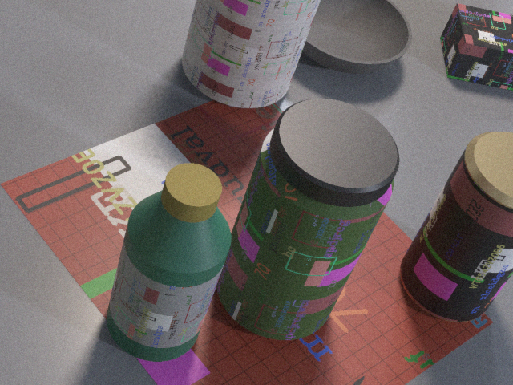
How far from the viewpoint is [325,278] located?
57.3cm

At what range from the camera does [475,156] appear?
59.5cm

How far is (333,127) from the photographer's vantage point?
54.9 centimetres

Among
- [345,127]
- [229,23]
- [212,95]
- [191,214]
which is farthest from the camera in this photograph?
[212,95]

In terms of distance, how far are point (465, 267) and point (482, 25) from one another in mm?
292

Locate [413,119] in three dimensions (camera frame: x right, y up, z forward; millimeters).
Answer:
(125, 58, 797)

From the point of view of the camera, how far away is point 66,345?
0.584m

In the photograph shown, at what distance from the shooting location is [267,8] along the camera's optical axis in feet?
2.229

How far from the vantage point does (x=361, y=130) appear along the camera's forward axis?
1.814ft

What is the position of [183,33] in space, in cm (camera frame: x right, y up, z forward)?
(-5.9, 12.7, 79.9)

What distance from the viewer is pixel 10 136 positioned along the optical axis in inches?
26.81

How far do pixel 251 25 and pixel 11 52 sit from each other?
183mm

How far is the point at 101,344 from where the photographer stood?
0.590m

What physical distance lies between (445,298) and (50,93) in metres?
0.313

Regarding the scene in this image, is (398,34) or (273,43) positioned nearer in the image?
(273,43)

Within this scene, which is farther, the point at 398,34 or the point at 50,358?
the point at 398,34

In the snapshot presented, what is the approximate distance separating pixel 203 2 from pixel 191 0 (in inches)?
4.90
